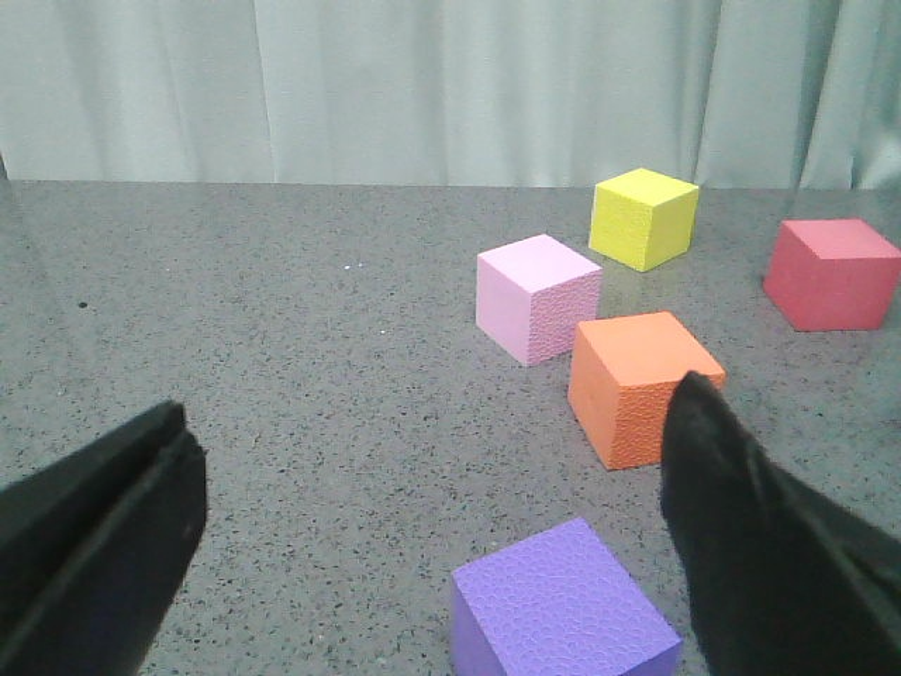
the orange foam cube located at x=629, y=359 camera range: 37.0 cm.
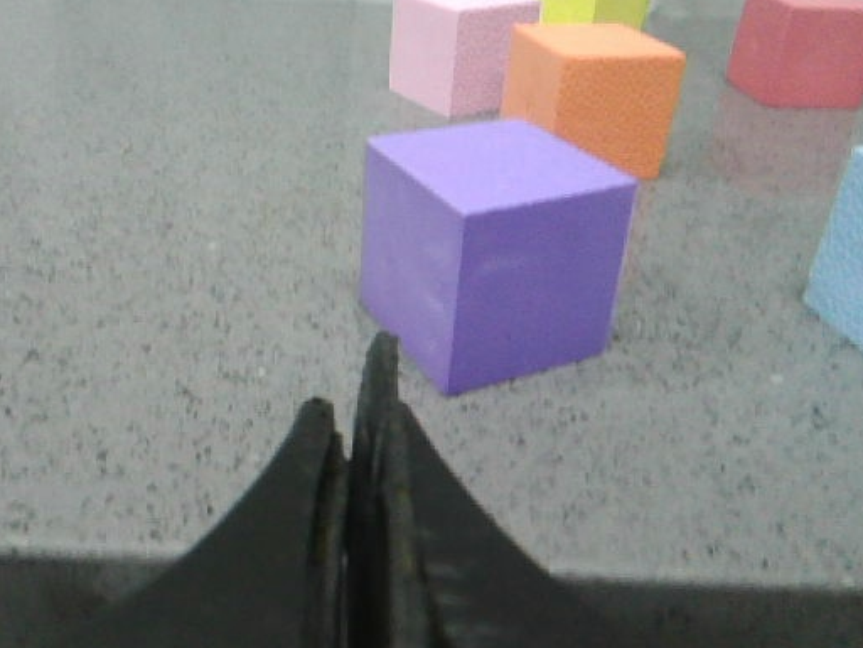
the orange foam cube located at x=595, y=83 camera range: 36.8 cm.
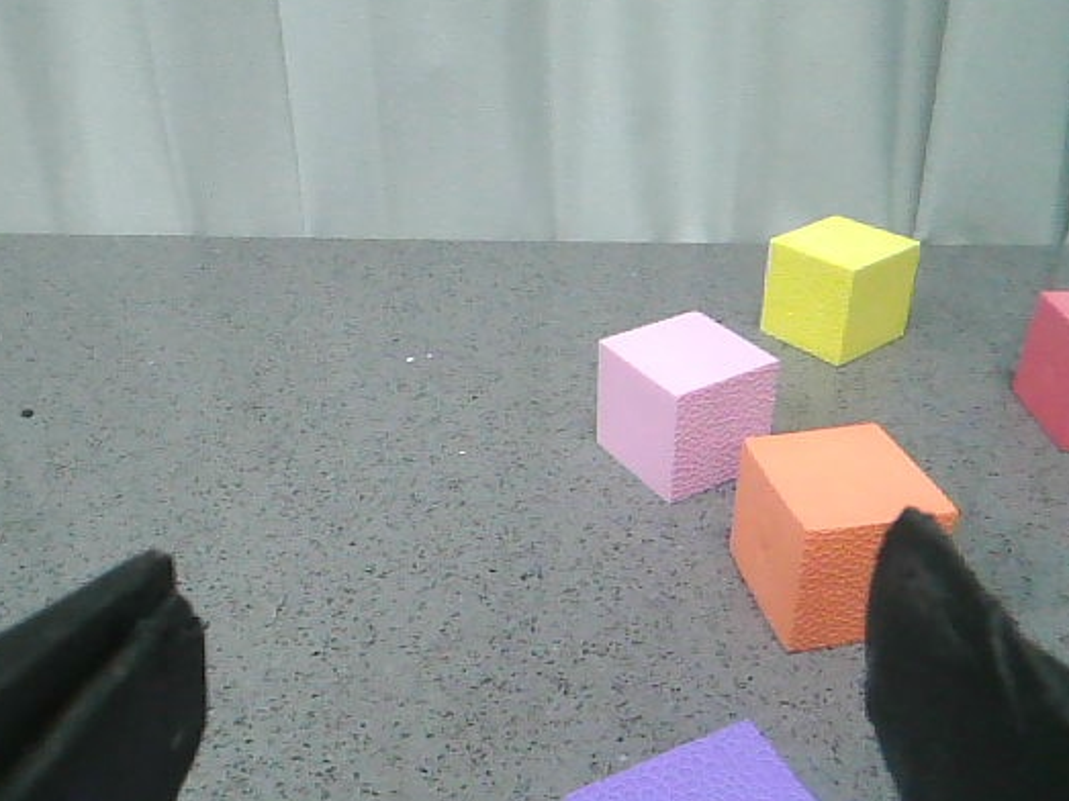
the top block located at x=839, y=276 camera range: 55.1 cm.
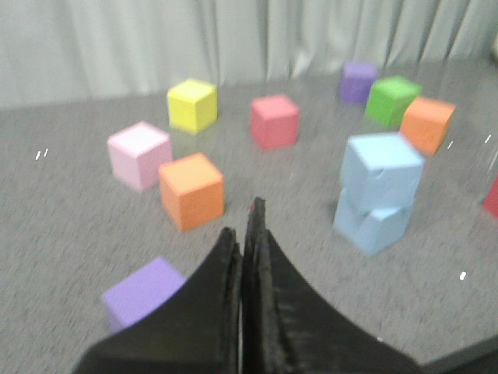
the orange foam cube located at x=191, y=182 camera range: 45.1 cm.
